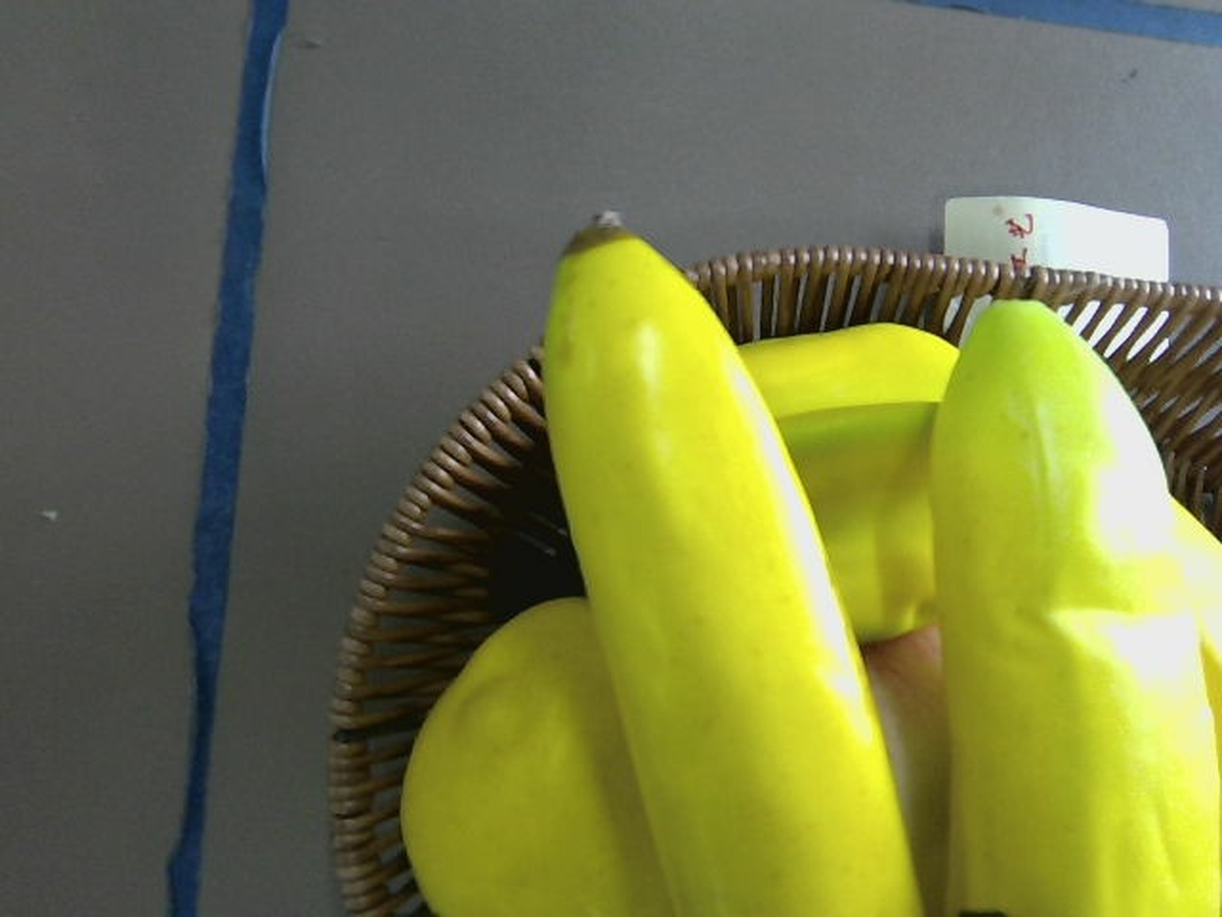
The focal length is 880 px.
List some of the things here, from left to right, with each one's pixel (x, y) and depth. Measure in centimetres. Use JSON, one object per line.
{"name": "brown wicker basket", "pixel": [478, 535], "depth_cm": 20.8}
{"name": "yellow banana", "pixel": [520, 788], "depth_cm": 16.6}
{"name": "yellow banana", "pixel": [757, 747], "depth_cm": 12.6}
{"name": "yellow banana", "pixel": [862, 470], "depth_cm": 17.2}
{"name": "yellow banana", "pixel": [869, 362], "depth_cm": 19.0}
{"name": "yellow banana", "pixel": [1085, 761], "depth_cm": 13.2}

